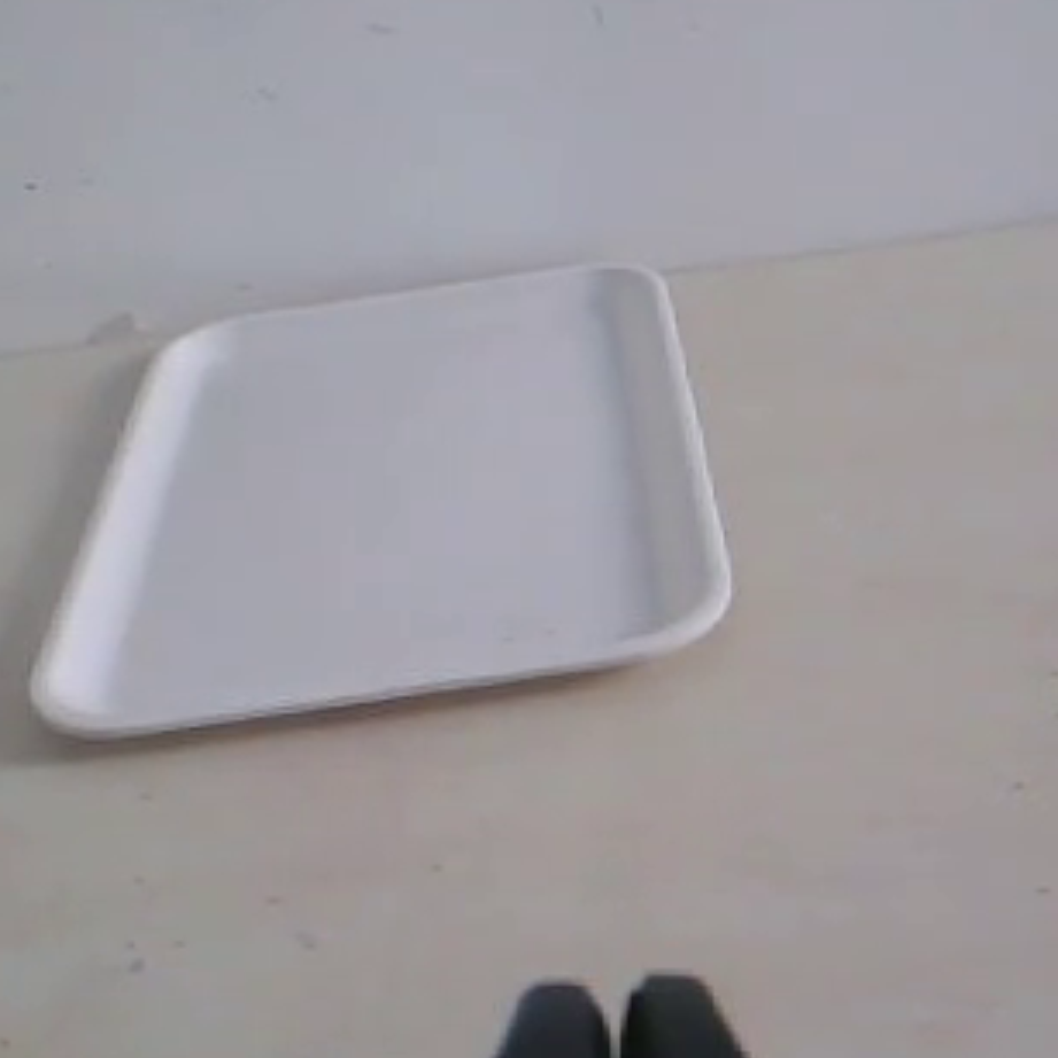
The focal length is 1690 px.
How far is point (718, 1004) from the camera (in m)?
0.356
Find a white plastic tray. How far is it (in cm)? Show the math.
Position in the image: (435, 487)
Edges: (83, 543), (700, 451)
Size in pixels = √((700 - 83)² + (543 - 451)²) = 624 px
Actual size ≈ 19.4 cm
Depth = focal length · actual size / size in pixels = 1690 · 19.4 / 624 = 52.5 cm
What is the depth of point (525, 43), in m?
0.615
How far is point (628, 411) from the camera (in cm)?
57.1
